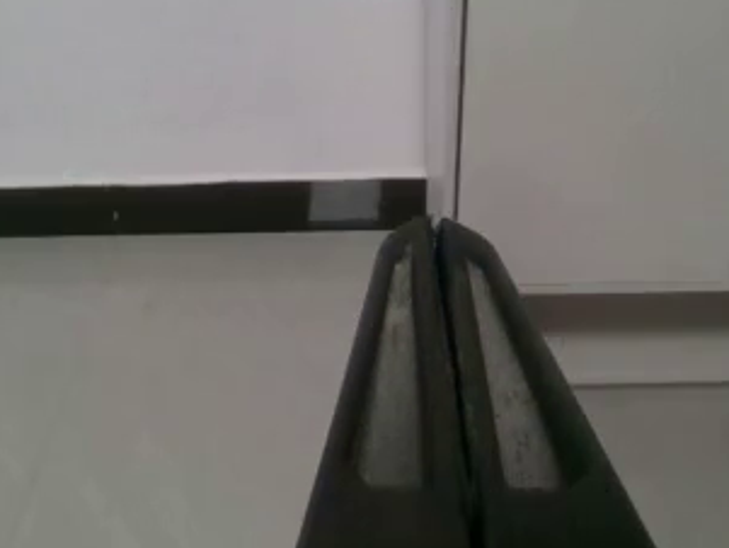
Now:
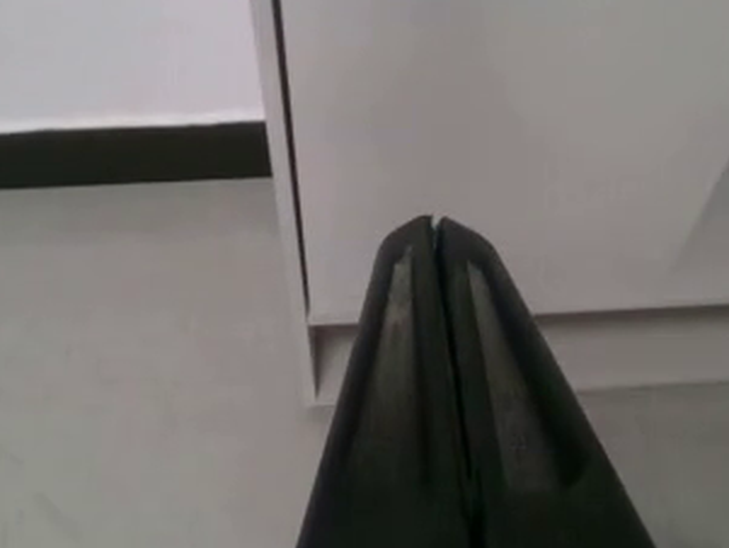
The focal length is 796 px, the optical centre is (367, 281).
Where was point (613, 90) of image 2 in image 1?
[686, 89]
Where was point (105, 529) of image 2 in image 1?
[279, 471]
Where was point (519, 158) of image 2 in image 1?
[620, 143]
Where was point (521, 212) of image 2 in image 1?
[621, 191]
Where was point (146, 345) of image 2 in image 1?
[307, 342]
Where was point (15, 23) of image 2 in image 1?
[226, 94]
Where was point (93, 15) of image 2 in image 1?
[284, 89]
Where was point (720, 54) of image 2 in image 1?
out of view
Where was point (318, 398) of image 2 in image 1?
hidden
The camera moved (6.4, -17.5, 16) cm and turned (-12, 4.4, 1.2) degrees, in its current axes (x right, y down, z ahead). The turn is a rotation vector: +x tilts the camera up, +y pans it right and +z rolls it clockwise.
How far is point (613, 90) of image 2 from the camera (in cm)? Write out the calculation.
Same point in image 1: (686, 89)
Lens distortion: small
Corrected for the turn = (686, 89) rotated by (12, -4.4, -1.2) degrees = (632, -98)
Parallax in y = -98 - 90 = -188 px
Pixels from centre = -98 - 281 = -379 px
Depth = (focal length × move down - pixels from centre × move ahead) / parallax = (796 × (-17.5) - (-379) × 16) / (-188) = (-13930 - (-6064)) / (-188) = -7866 / (-188) = 41.8 cm
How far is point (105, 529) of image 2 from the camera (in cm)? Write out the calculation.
Same point in image 1: (279, 471)
Lens distortion: small
Corrected for the turn = (279, 471) rotated by (12, -4.4, -1.2) degrees = (222, 304)
Parallax in y = 304 - 529 = -225 px
Pixels from centre = 304 - 281 = 23 px
Depth = (focal length × move down - pixels from centre × move ahead) / parallax = (796 × (-17.5) - 23 × 16) / (-225) = (-13930 - 368) / (-225) = -14298 / (-225) = 63.5 cm
